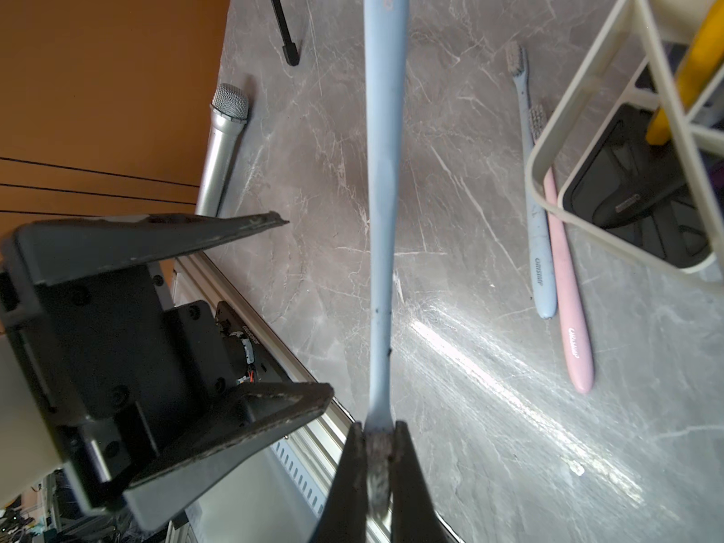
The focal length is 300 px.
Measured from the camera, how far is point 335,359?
0.361 metres

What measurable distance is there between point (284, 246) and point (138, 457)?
29.5cm

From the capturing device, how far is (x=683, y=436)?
17.0 centimetres

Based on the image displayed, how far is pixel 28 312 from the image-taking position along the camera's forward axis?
114 mm

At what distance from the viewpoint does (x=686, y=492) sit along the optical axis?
0.560 feet

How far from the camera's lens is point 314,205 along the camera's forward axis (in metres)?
0.371

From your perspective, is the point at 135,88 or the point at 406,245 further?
the point at 135,88

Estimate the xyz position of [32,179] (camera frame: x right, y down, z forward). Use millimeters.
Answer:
(-488, -128, 477)

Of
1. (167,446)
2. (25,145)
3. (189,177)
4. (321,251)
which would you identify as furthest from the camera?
(189,177)

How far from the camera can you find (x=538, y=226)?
0.678 feet

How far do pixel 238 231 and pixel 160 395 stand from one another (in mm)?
88

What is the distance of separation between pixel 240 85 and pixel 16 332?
0.453 metres

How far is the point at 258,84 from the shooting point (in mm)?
435

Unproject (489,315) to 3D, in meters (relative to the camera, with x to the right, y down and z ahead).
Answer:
(0.103, 0.032, 0.240)

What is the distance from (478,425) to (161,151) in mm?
640

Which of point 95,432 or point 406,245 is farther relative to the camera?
point 406,245

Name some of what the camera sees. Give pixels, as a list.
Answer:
- light blue toothbrush (383, 188)

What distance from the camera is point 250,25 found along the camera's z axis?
1.447 feet
